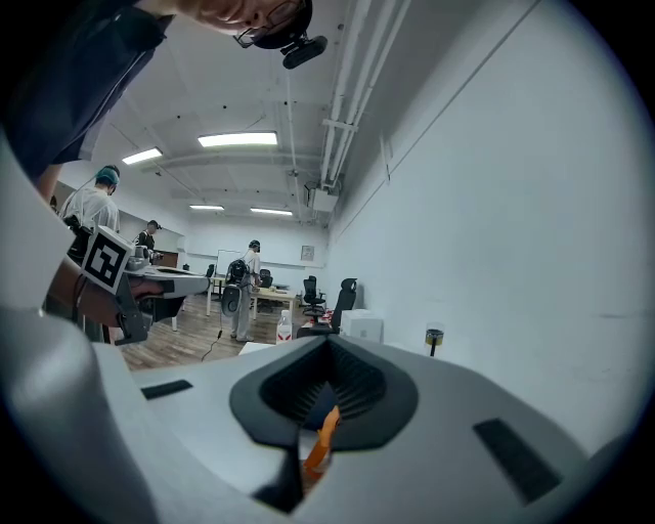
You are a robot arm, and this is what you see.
nearer item, the spot at <250, 161> vs the spot at <417, 281>:
the spot at <417, 281>
direct distance the spot at <421, 188>–the spot at <250, 161>:
3.2 meters
closer: the spot at <337, 209> or the spot at <265, 247>:
the spot at <337, 209>
